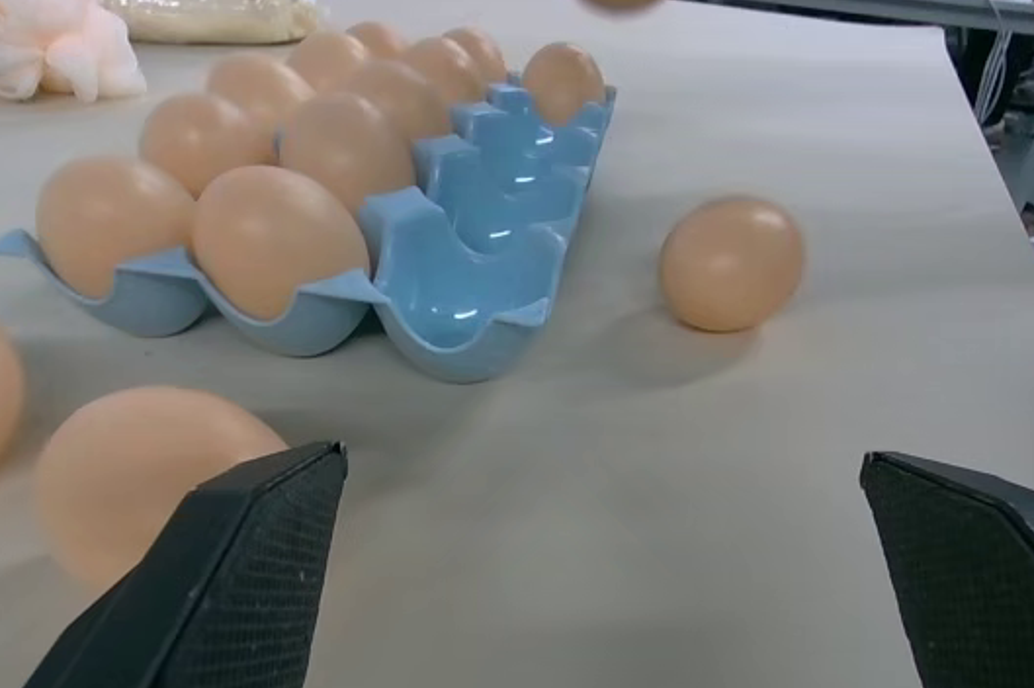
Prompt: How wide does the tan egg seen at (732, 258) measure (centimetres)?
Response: 4.1

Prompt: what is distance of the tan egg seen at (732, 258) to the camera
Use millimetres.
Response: 213

